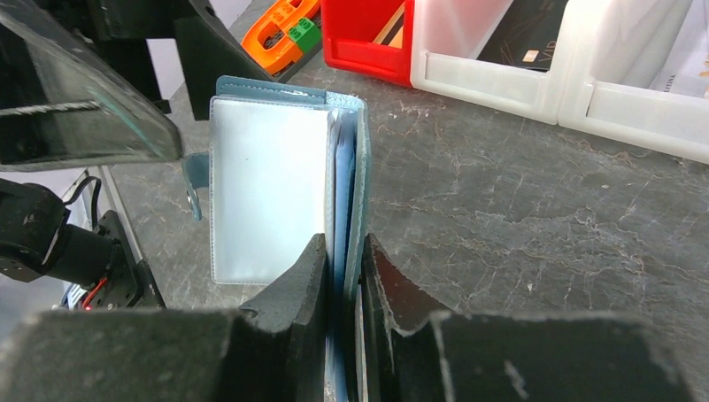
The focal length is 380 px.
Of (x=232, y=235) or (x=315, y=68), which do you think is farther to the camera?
(x=315, y=68)

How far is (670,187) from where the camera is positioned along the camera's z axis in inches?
8.32

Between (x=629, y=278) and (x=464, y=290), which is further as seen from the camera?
(x=464, y=290)

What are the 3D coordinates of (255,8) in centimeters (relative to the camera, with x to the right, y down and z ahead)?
(-16.5, -32.1, 63.0)

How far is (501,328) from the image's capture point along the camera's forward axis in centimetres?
3.4

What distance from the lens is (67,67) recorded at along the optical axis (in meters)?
0.141

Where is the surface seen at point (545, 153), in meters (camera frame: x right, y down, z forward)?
(0.128, -0.032, 0.257)

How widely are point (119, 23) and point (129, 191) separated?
42.0 centimetres

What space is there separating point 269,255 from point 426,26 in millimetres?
204

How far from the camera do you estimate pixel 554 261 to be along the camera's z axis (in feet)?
0.736

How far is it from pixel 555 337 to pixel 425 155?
0.283 metres

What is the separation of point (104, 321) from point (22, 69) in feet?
0.559

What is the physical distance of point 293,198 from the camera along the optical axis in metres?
0.180

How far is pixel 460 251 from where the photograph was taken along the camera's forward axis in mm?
256

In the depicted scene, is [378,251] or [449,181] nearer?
[378,251]

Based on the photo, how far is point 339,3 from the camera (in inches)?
14.24

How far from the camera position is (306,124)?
0.170m
